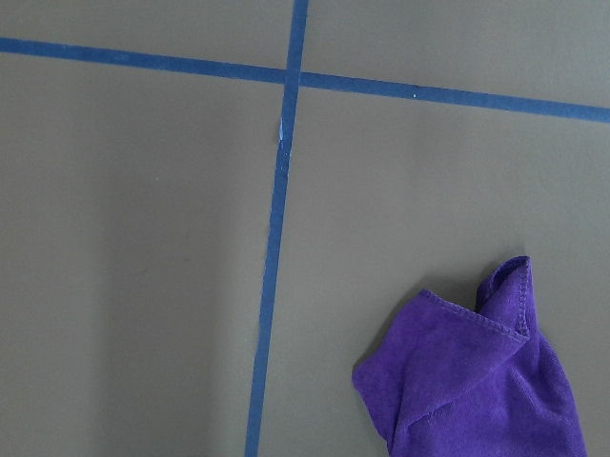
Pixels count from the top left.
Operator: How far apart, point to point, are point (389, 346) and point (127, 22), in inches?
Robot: approx. 11.5 in
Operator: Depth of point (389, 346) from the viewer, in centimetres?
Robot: approx. 31.2 cm
